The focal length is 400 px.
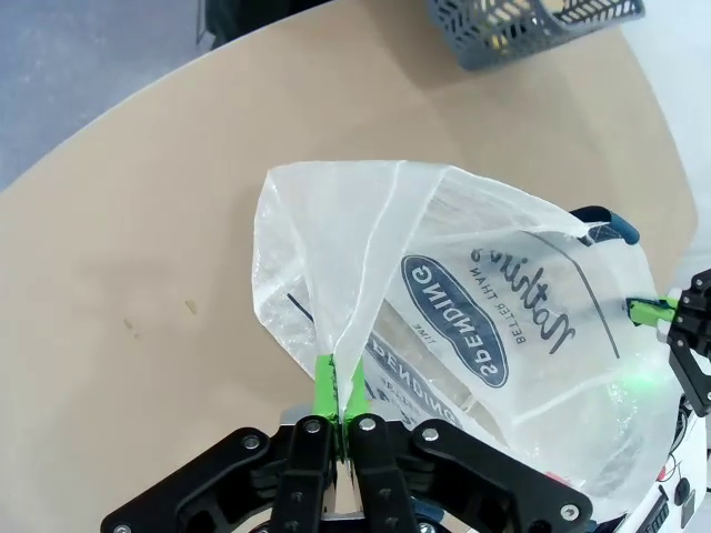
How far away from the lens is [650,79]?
1.840ft

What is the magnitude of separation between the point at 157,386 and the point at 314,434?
27.3cm

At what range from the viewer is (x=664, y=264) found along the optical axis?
56.3 centimetres

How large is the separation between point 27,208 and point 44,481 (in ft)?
0.86

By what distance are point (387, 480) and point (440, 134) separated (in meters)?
0.38

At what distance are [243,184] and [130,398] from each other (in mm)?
215

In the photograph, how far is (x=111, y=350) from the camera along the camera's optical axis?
0.30 metres

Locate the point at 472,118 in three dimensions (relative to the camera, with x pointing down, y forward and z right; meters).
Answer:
(-0.173, 0.417, 0.132)

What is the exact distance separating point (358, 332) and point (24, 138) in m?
1.43

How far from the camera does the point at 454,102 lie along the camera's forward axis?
16.13 inches

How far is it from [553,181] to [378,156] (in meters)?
0.24

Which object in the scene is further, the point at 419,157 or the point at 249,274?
the point at 419,157

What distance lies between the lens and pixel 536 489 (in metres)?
0.08

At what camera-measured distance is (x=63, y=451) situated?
0.28 metres

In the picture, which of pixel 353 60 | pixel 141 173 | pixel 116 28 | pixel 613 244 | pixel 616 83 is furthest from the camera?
pixel 116 28

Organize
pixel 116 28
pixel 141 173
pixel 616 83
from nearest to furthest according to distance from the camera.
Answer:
1. pixel 141 173
2. pixel 616 83
3. pixel 116 28

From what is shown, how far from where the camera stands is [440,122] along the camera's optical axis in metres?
0.40

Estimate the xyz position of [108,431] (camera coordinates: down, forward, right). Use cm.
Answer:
(14.4, 29.7, -22.3)

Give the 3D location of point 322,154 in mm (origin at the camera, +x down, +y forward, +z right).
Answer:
(-108, 362, -30)

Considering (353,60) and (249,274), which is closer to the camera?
(249,274)

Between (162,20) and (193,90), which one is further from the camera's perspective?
(162,20)

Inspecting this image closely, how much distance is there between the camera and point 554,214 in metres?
0.21

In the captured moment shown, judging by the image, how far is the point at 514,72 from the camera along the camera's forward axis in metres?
0.44
